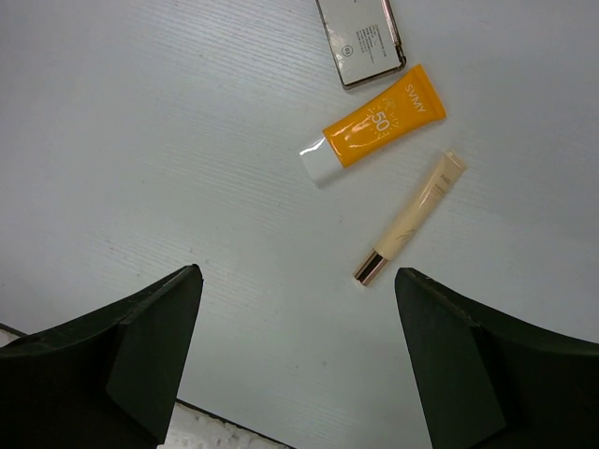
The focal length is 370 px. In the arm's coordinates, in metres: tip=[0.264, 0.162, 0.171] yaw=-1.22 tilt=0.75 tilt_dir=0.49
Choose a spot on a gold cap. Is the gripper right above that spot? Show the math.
Gold cap: pixel (375, 261)
Spot straight below the gripper: (326, 225)
Gap right in the picture: about 0.040 m
Gap up in the picture: about -0.026 m
Picture right, in the arm's axes = (cos(yaw), sin(yaw)) = (cos(-1.22), sin(-1.22)) = (0.344, -0.939)
Picture up, in the arm's axes = (-sin(yaw), cos(yaw)) = (0.939, 0.344)
Move = gap right * picture right + gap up * picture up = 0.040 * (0.344, -0.939) + (-0.026) * (0.939, 0.344) = (-0.011, -0.047) m
Target = tip + move = (0.264, 0.162) + (-0.011, -0.047) = (0.253, 0.115) m
Distance to move = sqrt((-0.011)^2 + (-0.047)^2) = 0.048 m
Lined up (within 0.02 m)? 0.048 >= 0.02, so no
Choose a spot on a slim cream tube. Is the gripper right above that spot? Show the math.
Slim cream tube: pixel (450, 167)
Spot straight below the gripper: (326, 225)
Gap right in the picture: about 0.096 m
Gap up in the picture: about 0.047 m
Picture right, in the arm's axes = (cos(yaw), sin(yaw)) = (cos(-1.22), sin(-1.22)) = (0.344, -0.939)
Picture up, in the arm's axes = (-sin(yaw), cos(yaw)) = (0.939, 0.344)
Move = gap right * picture right + gap up * picture up = 0.096 * (0.344, -0.939) + 0.047 * (0.939, 0.344) = (0.077, -0.074) m
Target = tip + move = (0.264, 0.162) + (0.077, -0.074) = (0.341, 0.088) m
Distance to move = sqrt(0.077^2 + (-0.074)^2) = 0.107 m
Lined up (within 0.02 m)? 0.107 >= 0.02, so no
